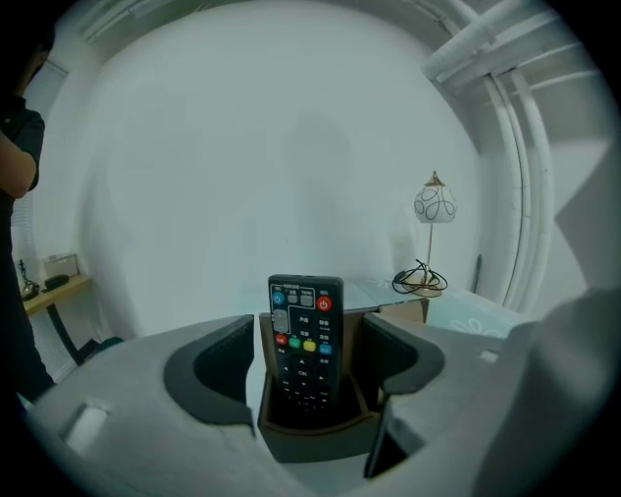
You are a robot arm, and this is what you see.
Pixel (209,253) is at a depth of 47.1 cm.
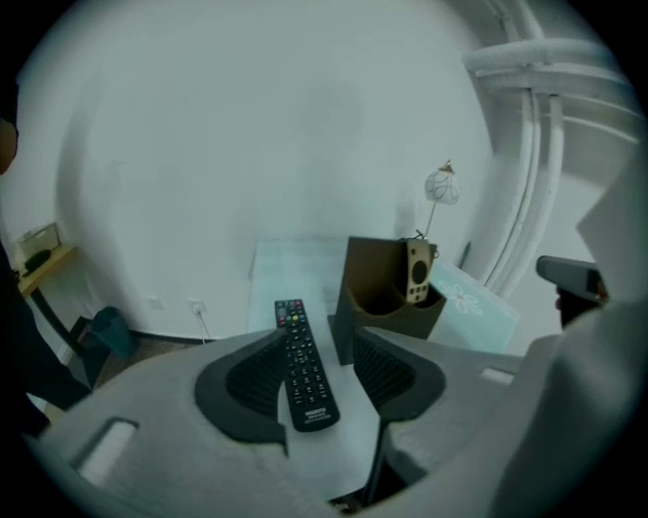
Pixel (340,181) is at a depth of 53.5 cm.
